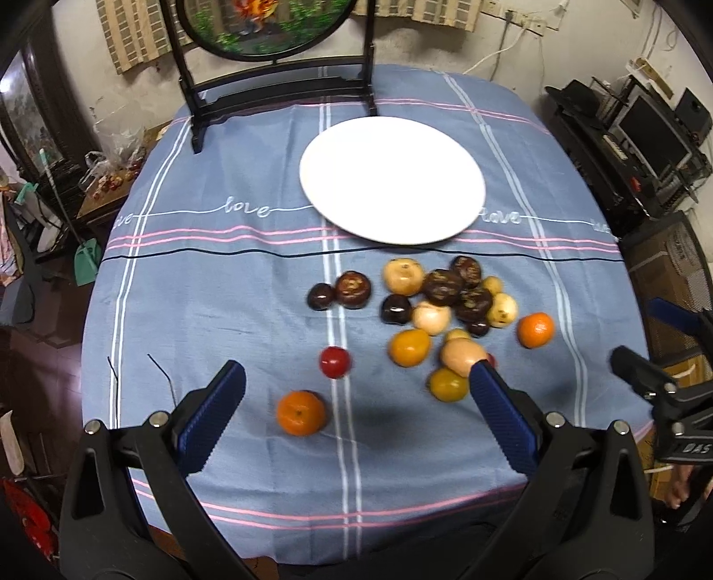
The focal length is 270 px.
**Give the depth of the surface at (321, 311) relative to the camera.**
300 millimeters

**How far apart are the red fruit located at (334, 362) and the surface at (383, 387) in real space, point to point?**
58 millimeters

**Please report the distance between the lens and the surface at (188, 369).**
258 millimeters

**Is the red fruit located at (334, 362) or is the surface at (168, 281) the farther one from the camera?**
the surface at (168, 281)

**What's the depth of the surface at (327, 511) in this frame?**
199 millimeters

